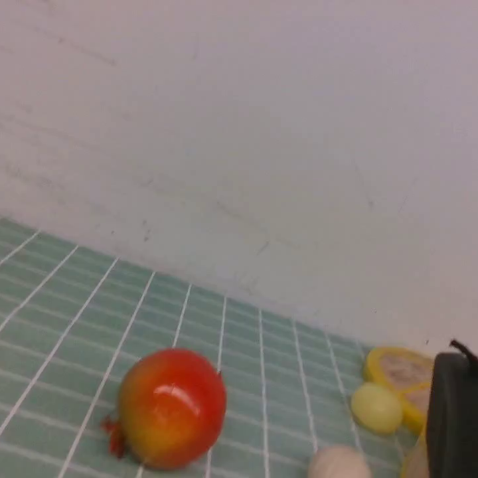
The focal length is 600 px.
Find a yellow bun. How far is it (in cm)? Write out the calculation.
Pixel: (375, 408)
Edge pixels: (351, 396), (402, 422)
Apparent size = √((402 - 351)² + (422 - 396)²) = 57 px
True size ≈ 5.3 cm
Distance = focal length × true size / apparent size = 600 × 5.3 / 57 = 55.8 cm
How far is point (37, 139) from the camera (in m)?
0.610
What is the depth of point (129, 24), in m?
0.577
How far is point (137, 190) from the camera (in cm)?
64.0
